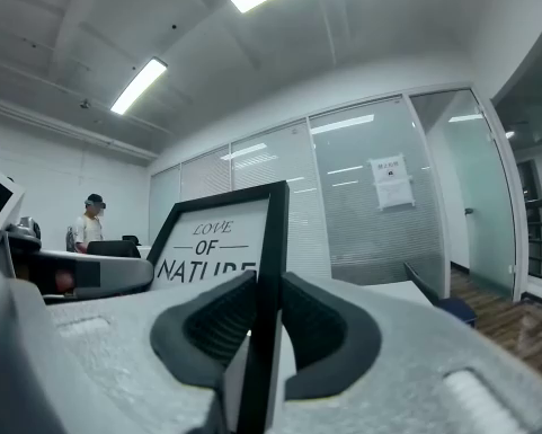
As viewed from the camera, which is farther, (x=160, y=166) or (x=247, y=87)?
(x=160, y=166)

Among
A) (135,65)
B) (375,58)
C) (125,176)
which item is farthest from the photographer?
(125,176)

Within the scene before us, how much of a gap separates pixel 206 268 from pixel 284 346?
28.95 inches

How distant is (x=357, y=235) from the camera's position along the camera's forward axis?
63.23 inches

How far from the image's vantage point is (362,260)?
1587 millimetres

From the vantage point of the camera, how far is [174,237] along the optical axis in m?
0.155

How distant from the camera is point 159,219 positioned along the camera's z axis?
2947 millimetres

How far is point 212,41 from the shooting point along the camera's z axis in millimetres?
1590

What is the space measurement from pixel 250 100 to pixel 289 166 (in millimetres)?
1259

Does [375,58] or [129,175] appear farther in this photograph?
[129,175]

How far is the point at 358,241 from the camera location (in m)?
1.601

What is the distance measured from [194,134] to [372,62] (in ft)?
9.742

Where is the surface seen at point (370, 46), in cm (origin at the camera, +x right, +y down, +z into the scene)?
(136.3, -217.0, 139.4)

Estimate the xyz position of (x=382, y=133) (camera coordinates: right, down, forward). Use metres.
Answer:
(1.181, -0.827, 1.469)

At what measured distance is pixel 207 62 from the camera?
1927mm

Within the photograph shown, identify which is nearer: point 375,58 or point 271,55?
point 375,58

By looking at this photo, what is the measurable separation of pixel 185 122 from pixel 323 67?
2.648 meters

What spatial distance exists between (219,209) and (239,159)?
2.214 metres

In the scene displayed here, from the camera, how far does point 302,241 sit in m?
1.834

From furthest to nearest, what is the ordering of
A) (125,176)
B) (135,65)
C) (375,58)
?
(125,176) > (135,65) > (375,58)

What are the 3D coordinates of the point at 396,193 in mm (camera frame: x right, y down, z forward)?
(1215, -190, 1447)

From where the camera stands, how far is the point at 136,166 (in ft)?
9.966

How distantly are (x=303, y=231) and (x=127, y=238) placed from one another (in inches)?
123.40
